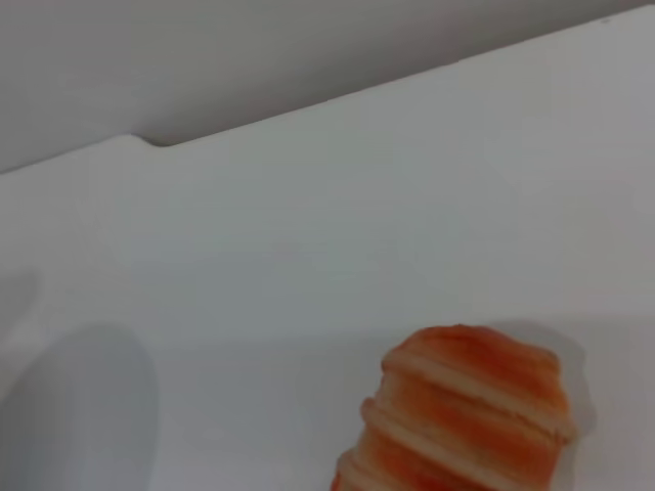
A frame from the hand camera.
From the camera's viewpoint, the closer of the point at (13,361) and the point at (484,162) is the point at (484,162).
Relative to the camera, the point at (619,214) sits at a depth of 0.22 m.
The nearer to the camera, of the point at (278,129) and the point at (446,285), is the point at (446,285).
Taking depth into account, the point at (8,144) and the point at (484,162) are 0.37 m apart.
